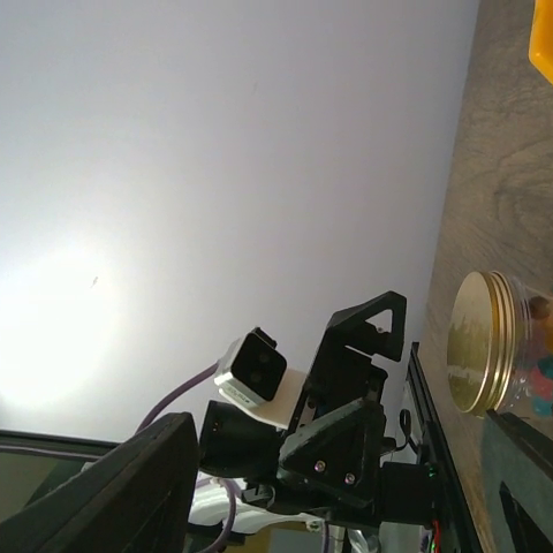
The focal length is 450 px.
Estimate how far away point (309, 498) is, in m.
0.43
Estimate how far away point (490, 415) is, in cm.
9.1
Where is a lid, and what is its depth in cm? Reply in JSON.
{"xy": [479, 356], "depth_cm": 23.6}
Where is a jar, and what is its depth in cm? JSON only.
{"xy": [533, 351], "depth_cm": 23.1}
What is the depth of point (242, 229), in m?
0.73
